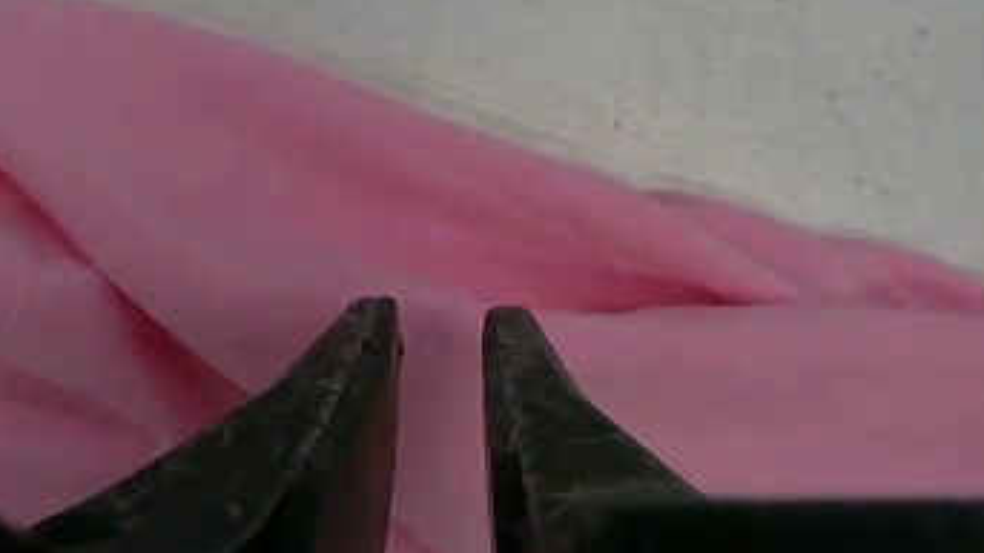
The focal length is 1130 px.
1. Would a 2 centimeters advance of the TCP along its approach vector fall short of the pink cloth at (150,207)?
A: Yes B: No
A
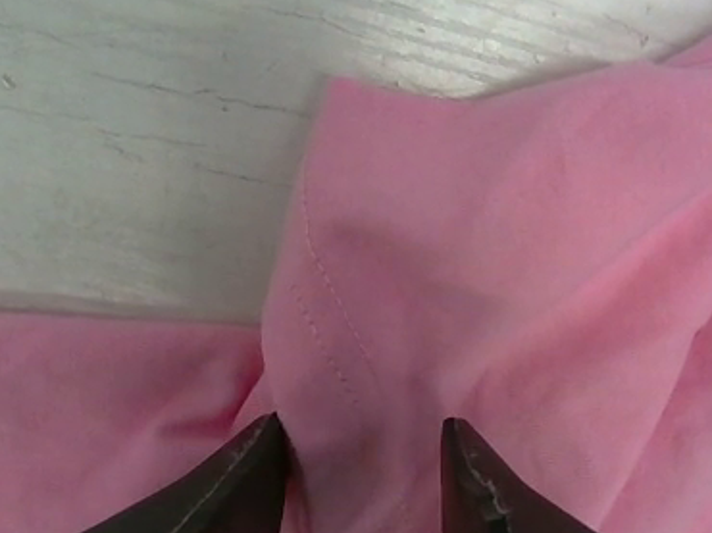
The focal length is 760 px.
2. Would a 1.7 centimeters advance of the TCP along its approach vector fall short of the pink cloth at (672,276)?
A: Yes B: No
A
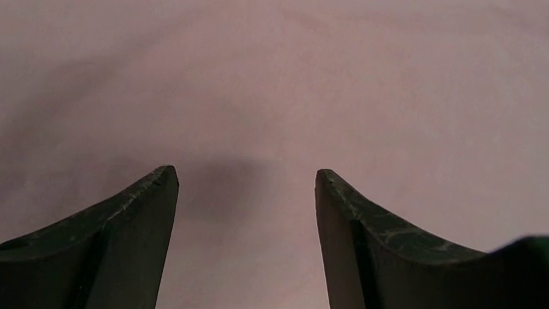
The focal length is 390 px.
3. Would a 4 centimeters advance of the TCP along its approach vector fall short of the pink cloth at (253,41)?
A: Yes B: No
A
